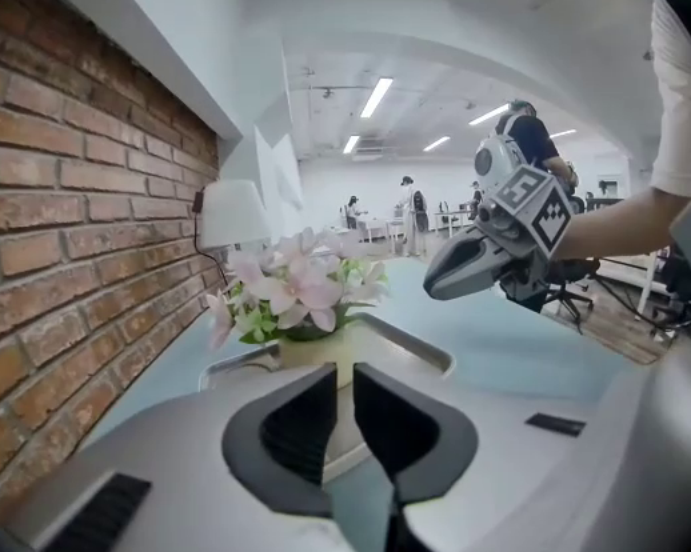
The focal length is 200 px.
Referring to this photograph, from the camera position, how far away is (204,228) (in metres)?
0.434

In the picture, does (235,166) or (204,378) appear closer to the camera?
(204,378)

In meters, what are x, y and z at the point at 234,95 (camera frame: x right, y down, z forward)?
(-0.444, -0.733, 0.564)

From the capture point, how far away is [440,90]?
2276 mm

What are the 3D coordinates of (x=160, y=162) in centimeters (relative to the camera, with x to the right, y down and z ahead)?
(-49.0, -30.0, 36.4)

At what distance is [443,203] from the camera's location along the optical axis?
469.8 centimetres

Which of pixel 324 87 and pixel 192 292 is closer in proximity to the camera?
pixel 192 292

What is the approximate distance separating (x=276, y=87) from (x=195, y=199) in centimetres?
68.1

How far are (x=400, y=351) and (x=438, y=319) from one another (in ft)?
0.424

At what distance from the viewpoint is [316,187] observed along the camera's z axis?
13.830 feet

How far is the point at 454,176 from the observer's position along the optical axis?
4563mm

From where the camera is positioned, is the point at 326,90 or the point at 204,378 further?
the point at 326,90

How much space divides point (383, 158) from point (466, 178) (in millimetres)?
2374

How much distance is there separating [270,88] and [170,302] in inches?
37.39

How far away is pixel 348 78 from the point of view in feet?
6.751

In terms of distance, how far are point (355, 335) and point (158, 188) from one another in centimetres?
59.3

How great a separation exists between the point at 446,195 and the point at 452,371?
18.115ft

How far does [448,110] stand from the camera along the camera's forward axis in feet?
9.425

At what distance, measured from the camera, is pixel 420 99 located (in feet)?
8.617

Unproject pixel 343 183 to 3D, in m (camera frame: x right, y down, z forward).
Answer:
(-0.029, -2.098, 4.266)

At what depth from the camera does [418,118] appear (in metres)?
3.277

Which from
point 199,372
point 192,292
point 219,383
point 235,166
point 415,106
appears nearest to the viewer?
point 219,383

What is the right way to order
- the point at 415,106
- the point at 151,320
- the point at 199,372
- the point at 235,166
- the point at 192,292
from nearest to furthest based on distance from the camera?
the point at 199,372 → the point at 151,320 → the point at 192,292 → the point at 235,166 → the point at 415,106
